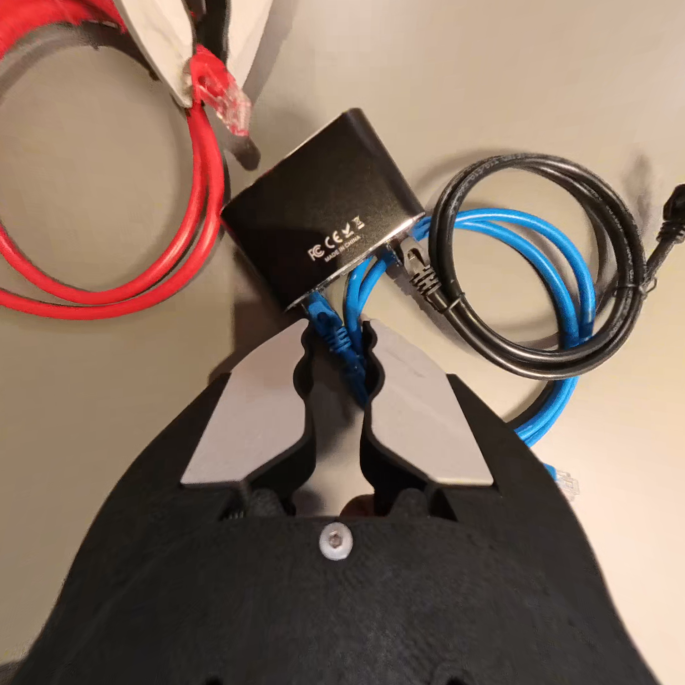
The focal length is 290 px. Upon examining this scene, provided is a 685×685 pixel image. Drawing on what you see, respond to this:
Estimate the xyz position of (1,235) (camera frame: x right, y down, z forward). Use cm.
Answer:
(-15.3, -4.8, 12.9)

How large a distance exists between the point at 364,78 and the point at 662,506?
289 millimetres

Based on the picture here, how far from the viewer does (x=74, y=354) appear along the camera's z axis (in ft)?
0.448

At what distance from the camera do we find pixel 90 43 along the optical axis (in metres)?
0.140

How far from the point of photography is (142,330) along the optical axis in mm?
140

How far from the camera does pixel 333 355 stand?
149mm

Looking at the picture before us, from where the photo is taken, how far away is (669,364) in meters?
0.166

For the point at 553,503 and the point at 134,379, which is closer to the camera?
the point at 553,503

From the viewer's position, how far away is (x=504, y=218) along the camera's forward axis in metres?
0.145

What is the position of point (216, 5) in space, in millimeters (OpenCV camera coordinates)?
(-46, -124, 106)

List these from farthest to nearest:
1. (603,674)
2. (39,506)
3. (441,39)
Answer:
(441,39) > (39,506) > (603,674)

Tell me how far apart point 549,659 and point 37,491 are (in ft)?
0.644

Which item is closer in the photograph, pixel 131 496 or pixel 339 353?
pixel 131 496

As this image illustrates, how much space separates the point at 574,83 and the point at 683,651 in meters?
0.327

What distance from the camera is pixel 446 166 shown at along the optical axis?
6.15 inches

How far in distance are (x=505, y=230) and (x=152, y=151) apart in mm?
182

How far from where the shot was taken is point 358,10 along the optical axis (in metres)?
0.153

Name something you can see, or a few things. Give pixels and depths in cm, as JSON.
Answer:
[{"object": "bench", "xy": [482, 92], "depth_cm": 15.9}]
